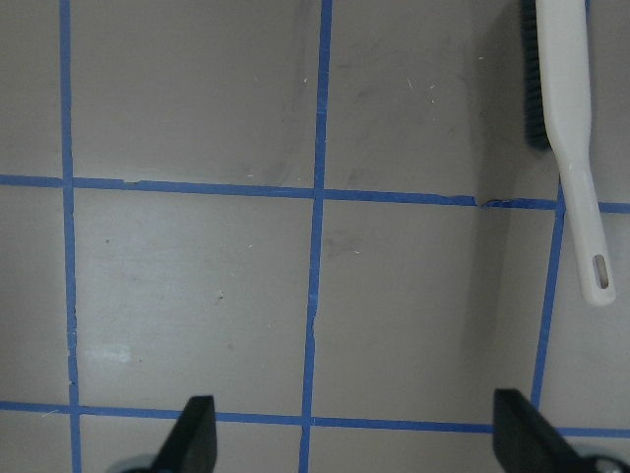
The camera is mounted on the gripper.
Tell me how much farther the gripper must advance to line up with the brush.
23.7 cm
can u tell if the brush is left or right of gripper
right
